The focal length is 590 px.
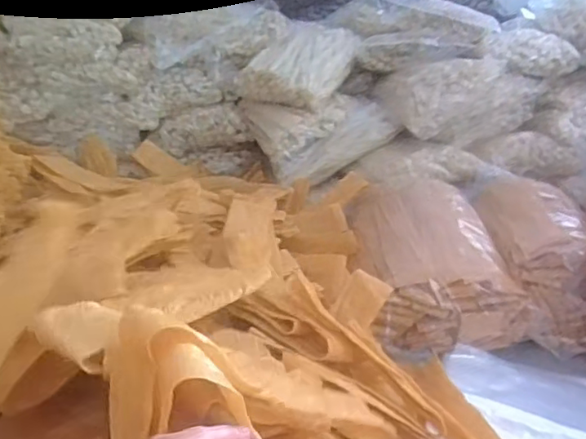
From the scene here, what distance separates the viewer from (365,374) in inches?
37.29

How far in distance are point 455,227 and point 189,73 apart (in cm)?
92.7

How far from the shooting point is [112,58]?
1.65 meters

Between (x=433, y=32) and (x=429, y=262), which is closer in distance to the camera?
(x=429, y=262)

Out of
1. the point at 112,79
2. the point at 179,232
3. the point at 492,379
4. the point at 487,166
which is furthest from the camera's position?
the point at 112,79

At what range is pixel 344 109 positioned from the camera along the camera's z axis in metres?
1.71

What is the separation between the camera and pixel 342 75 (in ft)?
5.55

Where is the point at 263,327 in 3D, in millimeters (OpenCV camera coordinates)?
(-46, 167, 904)

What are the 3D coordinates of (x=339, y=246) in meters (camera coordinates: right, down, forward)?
(0.103, 0.061, 1.307)

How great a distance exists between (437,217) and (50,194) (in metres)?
0.86

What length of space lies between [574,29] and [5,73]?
1648 mm

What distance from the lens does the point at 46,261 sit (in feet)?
2.19

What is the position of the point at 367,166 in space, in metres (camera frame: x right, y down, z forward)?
(0.194, -0.137, 1.525)

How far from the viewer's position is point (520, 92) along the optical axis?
1.61m

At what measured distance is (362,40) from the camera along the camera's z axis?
1.78 meters

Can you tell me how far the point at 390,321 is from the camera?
115.4cm

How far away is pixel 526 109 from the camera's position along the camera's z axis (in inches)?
63.98

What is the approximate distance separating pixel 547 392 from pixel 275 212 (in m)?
0.69

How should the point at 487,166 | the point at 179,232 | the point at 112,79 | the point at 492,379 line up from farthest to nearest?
the point at 112,79 > the point at 487,166 > the point at 492,379 > the point at 179,232

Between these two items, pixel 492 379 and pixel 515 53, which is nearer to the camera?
pixel 492 379

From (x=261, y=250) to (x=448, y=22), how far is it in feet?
3.19

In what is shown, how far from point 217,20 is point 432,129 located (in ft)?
2.29
